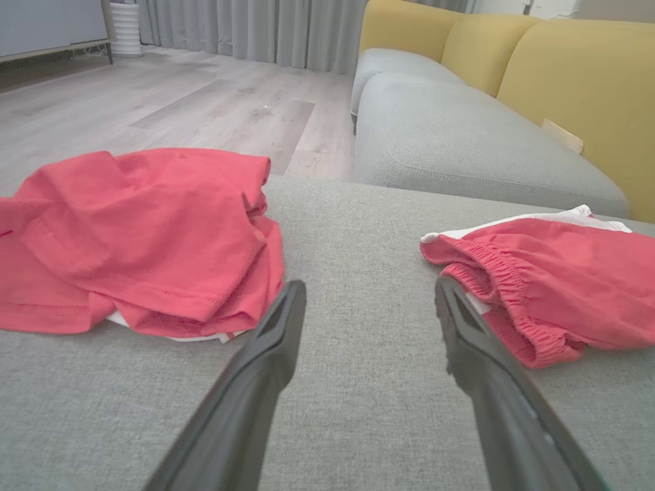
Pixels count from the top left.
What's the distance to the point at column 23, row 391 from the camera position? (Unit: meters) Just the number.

0.180

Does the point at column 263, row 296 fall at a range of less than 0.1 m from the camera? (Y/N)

N.

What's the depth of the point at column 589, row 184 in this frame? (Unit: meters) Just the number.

0.623

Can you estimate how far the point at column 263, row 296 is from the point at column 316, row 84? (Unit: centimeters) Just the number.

296.8

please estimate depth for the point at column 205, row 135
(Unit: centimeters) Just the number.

156.9

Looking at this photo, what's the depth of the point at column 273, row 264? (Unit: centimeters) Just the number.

23.0

